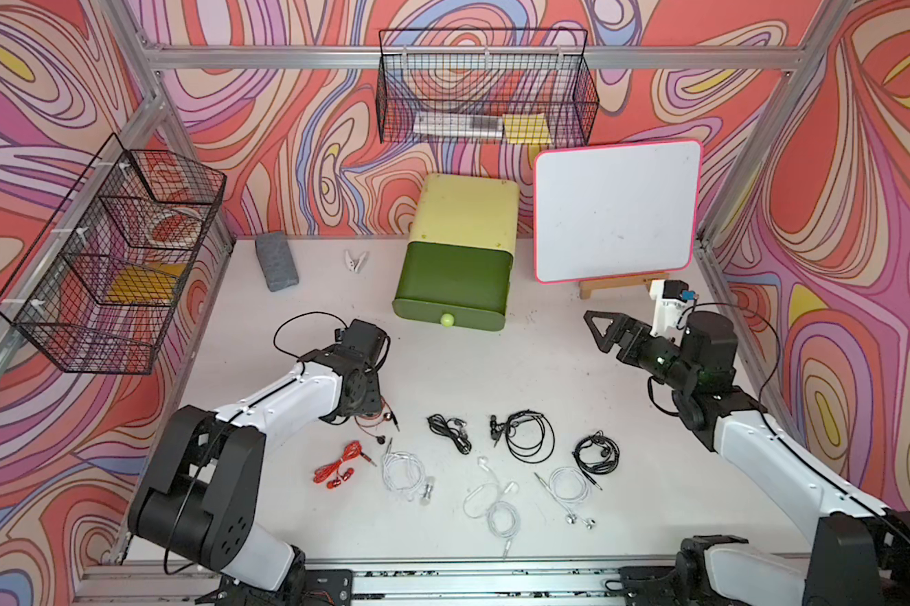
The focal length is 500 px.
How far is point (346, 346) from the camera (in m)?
0.741
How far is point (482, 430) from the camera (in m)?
0.917
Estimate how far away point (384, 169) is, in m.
1.118
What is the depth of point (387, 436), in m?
0.910
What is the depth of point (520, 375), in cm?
99.2
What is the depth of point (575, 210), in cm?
102.0
